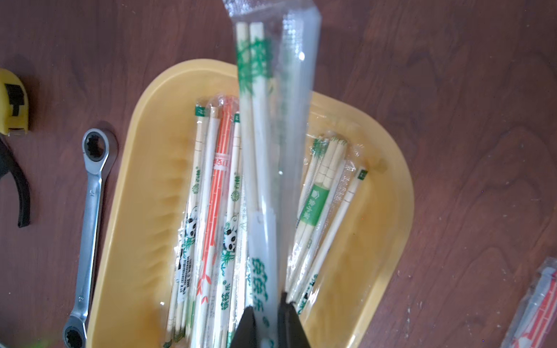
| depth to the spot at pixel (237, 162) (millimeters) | 183 |
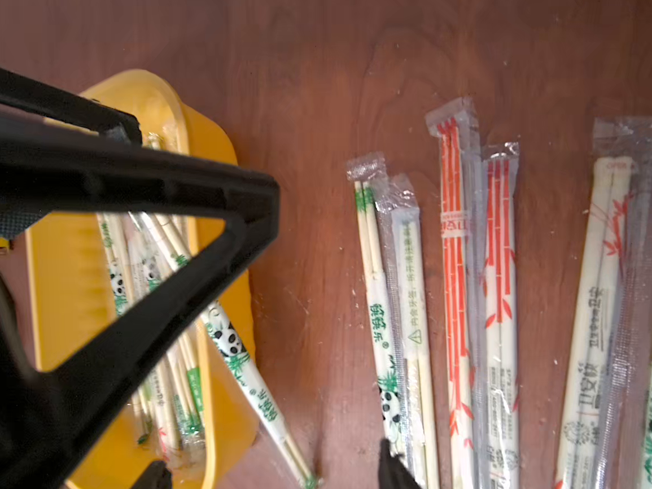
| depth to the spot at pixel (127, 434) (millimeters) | 272 |
